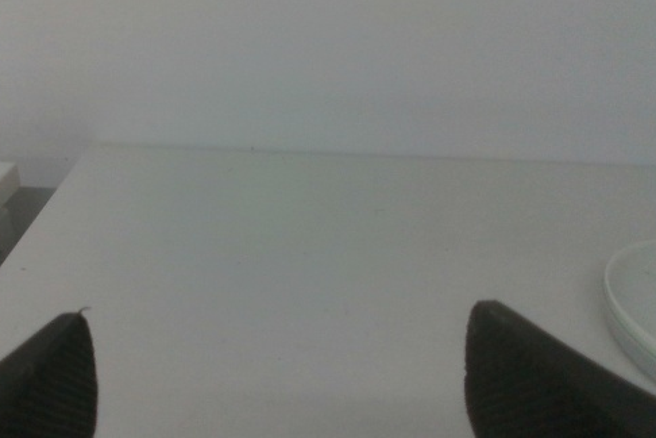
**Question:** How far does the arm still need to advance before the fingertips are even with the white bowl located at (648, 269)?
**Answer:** The white bowl located at (648, 269): 292 millimeters.

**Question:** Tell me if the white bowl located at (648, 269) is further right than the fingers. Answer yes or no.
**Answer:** yes

